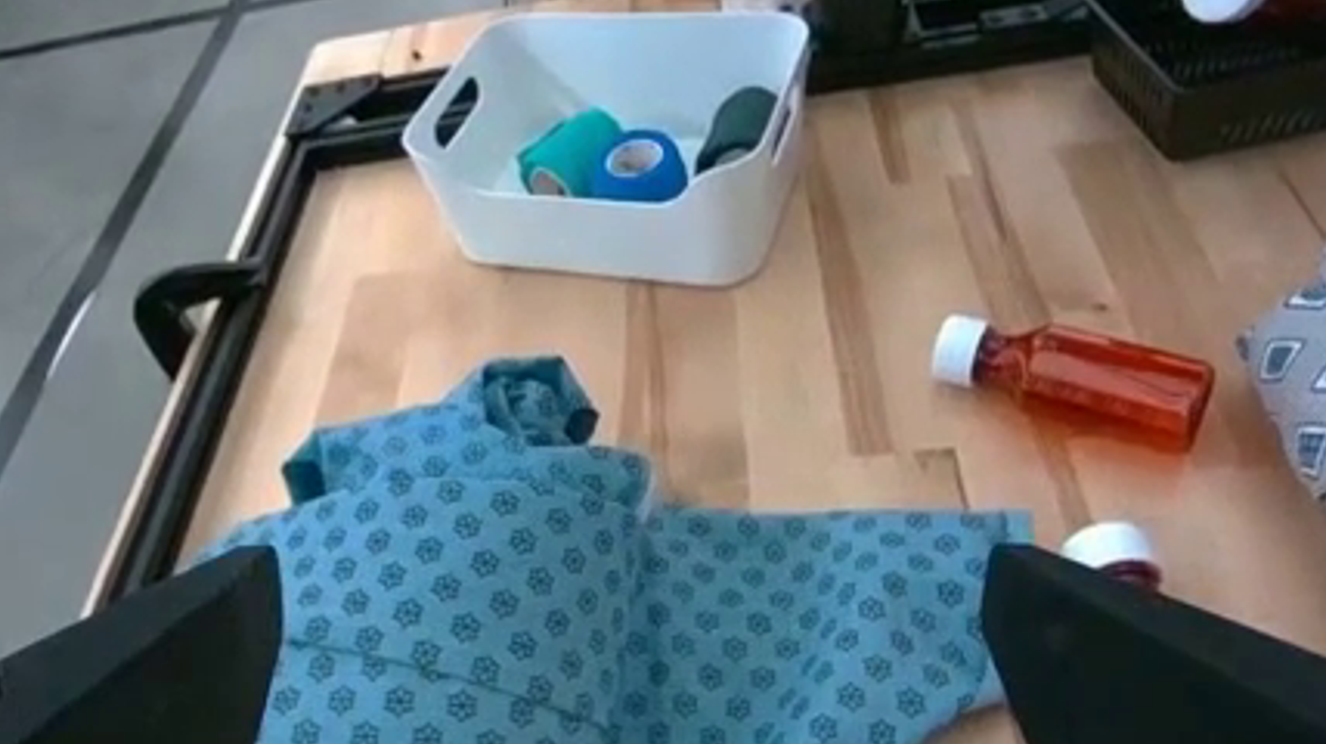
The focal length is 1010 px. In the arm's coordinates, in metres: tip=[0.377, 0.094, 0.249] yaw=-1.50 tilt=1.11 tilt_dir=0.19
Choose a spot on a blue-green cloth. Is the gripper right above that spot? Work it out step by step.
Blue-green cloth: pixel (571, 612)
Spot straight below the gripper: below the picture
Offset right in the picture ≈ -0.051 m
Offset up in the picture ≈ 0.119 m
Picture right, in the arm's axes = (cos(yaw), sin(yaw)) = (cos(-1.50), sin(-1.50)) = (0.071, -0.997)
Picture up, in the arm's axes = (-sin(yaw), cos(yaw)) = (0.997, 0.071)
Move = offset right × picture right + offset up × picture up = -0.051 × (0.071, -0.997) + 0.119 × (0.997, 0.071) = (0.115, 0.059) m
Goal = tip + move = (0.377, 0.094) + (0.115, 0.059) = (0.492, 0.153) m
Distance to move = √(0.115² + 0.059²) = 0.129 m
Lined up (within 0.02 m)? 0.129 ≥ 0.02, so no
